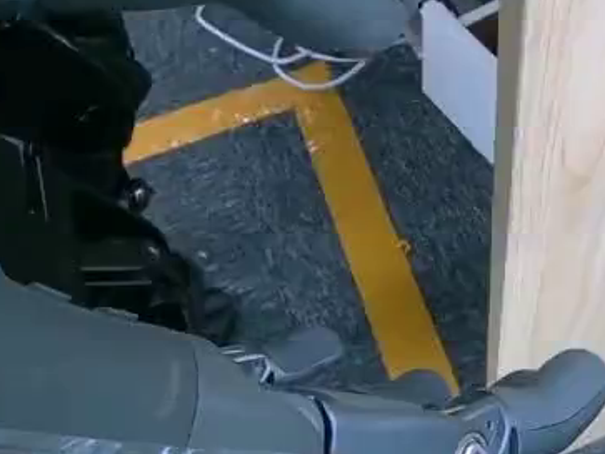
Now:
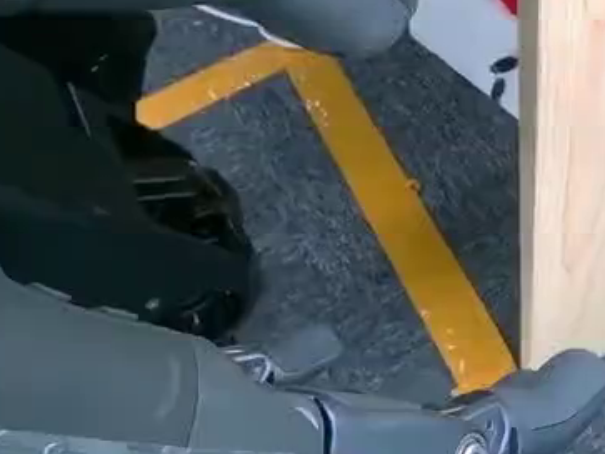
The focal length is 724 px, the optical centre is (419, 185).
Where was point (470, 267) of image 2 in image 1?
[449, 339]
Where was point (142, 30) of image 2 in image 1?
[137, 82]
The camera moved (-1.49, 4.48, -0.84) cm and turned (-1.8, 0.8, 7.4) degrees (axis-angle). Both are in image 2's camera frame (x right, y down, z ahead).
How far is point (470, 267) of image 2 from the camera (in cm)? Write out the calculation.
In image 1: (449, 339)
Lens distortion: small
With the camera's turn undone = (449, 339) rotated by (1.8, -0.8, -7.4) degrees = (457, 311)
Disparity in y = 311 - 267 = 44 px
Pixels from centre = 311 - 185 = 126 px
Depth = (focal length · move down - pixels from centre · move ahead) / disparity = (724 · 4.48 - 126 · (-0.84)) / 44 = (3243.52 - (-105.84)) / 44 = 3349.36 / 44 = 76.1 cm
